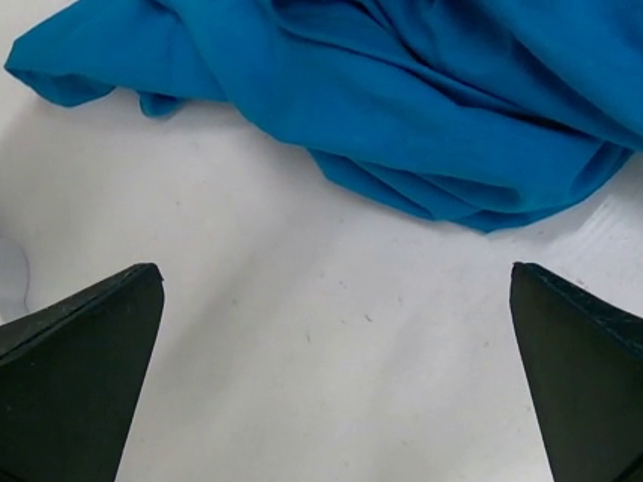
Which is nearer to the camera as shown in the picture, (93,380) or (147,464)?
(93,380)

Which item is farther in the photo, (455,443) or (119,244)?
(119,244)

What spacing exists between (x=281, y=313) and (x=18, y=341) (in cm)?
19.3

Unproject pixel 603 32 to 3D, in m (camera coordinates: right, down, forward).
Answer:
(0.094, -0.069, 0.186)

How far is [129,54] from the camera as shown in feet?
1.048

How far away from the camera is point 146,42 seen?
0.316 metres

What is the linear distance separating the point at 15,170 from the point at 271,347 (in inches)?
9.49

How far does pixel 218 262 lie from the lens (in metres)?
0.310

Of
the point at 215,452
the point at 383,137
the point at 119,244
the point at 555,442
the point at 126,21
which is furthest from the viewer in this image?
the point at 119,244

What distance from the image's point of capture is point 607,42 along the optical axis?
18.5cm

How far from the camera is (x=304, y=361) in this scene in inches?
10.90

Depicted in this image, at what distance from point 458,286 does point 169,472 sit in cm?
17.6

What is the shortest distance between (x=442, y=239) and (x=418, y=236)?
0.011 metres

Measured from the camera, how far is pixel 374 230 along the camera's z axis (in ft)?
0.883

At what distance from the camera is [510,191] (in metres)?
0.213

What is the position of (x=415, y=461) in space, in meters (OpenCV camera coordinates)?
(0.039, 0.091, 0.245)

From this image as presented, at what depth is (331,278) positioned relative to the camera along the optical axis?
27.7cm

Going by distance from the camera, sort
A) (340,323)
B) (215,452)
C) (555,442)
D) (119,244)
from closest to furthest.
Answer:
(555,442)
(340,323)
(215,452)
(119,244)

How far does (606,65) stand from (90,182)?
0.987ft

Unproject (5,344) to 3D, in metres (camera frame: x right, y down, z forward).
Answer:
(-0.050, 0.016, 0.096)

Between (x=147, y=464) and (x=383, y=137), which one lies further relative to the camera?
(x=147, y=464)

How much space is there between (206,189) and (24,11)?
23.9 cm

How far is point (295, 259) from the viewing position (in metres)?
0.288
